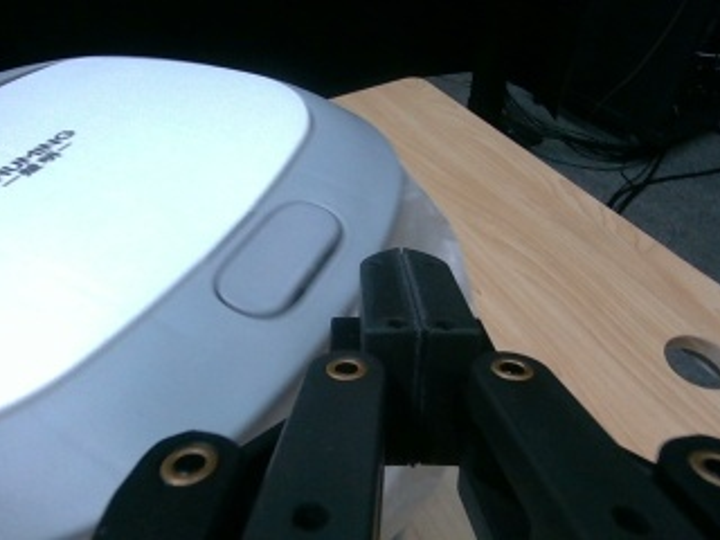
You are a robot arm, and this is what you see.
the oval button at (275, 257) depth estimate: 4.9 inches
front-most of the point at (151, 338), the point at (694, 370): the point at (151, 338)
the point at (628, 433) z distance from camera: 13.6 inches
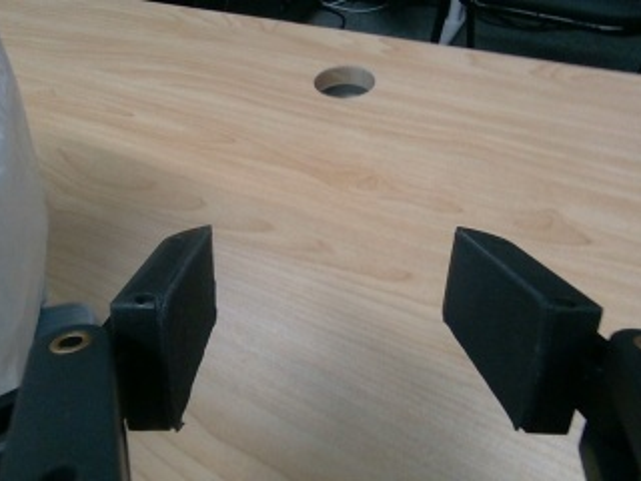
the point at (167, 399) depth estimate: 2.6 inches
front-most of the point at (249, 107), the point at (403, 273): the point at (403, 273)
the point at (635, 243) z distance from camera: 9.5 inches
